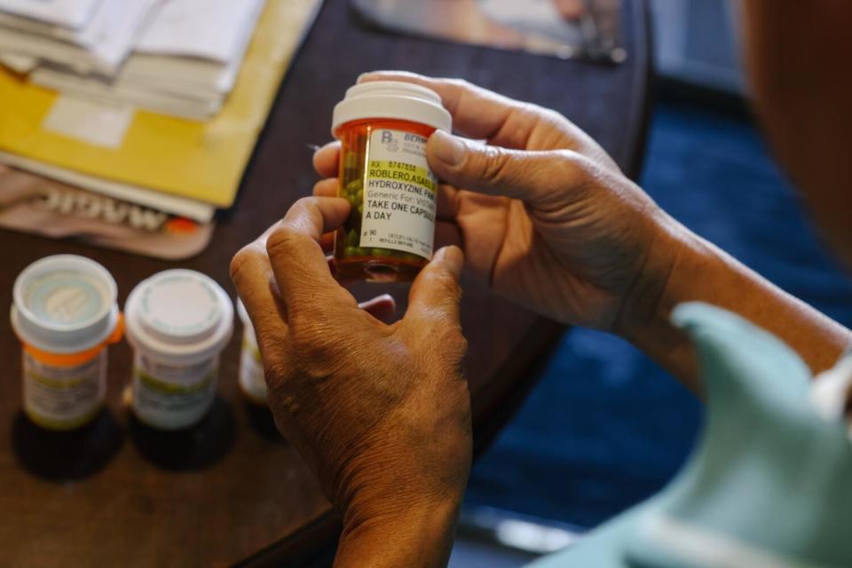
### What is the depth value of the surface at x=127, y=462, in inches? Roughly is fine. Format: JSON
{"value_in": 20}

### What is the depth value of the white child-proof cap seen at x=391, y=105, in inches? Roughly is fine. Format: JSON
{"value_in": 19}

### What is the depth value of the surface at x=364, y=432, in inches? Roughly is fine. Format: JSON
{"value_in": 18}

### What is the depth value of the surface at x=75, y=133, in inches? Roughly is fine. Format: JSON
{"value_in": 24}

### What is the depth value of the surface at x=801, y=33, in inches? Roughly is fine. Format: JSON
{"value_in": 12}

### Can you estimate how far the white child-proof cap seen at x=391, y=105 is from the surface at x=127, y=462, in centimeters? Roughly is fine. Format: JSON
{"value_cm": 16}

